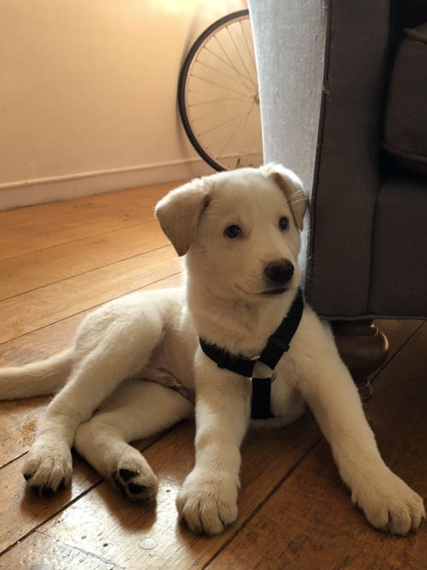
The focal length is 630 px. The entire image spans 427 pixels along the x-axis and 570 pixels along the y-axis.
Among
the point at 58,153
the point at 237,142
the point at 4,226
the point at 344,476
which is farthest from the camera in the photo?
the point at 237,142

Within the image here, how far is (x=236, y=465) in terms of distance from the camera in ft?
3.44

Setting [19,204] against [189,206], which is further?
[19,204]

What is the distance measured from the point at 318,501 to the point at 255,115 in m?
3.83

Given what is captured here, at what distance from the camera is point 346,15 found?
1.11 m

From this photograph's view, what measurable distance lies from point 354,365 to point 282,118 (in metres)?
0.58

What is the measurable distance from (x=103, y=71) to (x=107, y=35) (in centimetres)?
19

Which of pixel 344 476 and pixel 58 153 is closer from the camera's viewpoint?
pixel 344 476

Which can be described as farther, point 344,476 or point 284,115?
point 284,115

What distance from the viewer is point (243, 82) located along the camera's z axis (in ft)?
14.3

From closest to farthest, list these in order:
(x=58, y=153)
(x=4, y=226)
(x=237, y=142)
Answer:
(x=4, y=226), (x=58, y=153), (x=237, y=142)

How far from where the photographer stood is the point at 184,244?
3.82ft

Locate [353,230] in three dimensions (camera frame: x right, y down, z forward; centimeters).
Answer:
(26, -10, 119)

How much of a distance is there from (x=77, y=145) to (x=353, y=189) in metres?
2.45

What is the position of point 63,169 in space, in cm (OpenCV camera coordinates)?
(-78, -60, 331)

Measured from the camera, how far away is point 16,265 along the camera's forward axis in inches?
89.1

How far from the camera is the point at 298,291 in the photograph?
1.24 m

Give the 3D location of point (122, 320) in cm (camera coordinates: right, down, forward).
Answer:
(-19, 7, 131)

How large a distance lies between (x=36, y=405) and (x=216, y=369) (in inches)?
16.3

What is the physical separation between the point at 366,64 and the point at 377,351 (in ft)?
1.83

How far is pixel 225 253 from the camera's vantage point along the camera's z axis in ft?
3.77

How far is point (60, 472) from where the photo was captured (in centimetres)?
105

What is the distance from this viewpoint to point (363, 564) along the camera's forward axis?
880 mm
